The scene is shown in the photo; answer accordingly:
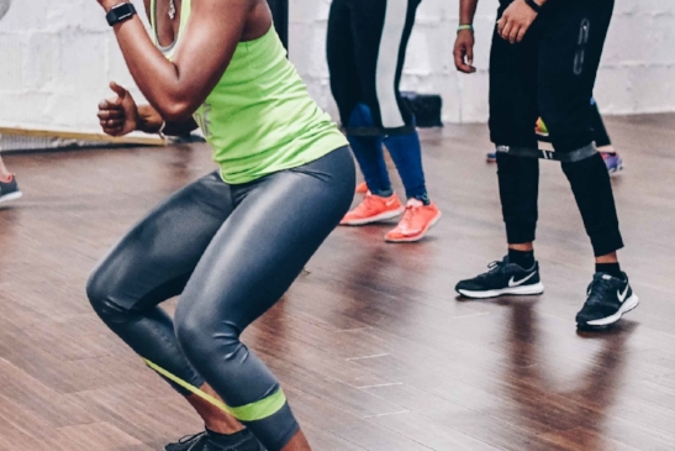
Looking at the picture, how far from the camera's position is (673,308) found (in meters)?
4.39

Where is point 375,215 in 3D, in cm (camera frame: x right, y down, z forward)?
(14, -4, 556)

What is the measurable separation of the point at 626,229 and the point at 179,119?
3210 millimetres

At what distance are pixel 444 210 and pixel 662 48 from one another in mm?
3542

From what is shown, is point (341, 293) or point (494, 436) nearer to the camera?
point (494, 436)

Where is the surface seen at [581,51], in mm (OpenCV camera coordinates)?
(667, -476, 4107)

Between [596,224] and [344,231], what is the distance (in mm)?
1444

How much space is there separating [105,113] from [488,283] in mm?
2111

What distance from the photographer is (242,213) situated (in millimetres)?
2662

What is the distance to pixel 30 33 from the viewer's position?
23.6 ft

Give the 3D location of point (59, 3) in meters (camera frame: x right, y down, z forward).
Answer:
(-1.36, -1.09, 7.24)

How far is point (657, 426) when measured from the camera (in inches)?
131

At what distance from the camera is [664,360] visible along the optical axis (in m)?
3.85

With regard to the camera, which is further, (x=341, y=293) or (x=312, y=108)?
(x=341, y=293)

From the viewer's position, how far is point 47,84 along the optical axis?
7.29 m

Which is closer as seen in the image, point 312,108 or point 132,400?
point 312,108

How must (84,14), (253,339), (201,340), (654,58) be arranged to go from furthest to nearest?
(654,58) → (84,14) → (253,339) → (201,340)

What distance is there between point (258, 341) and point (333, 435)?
0.79 meters

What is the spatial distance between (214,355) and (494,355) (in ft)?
4.81

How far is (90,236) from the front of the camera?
5.32 m

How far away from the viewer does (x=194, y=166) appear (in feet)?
22.4

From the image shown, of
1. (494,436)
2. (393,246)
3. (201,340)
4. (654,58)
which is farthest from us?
(654,58)

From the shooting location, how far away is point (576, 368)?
3.77 metres
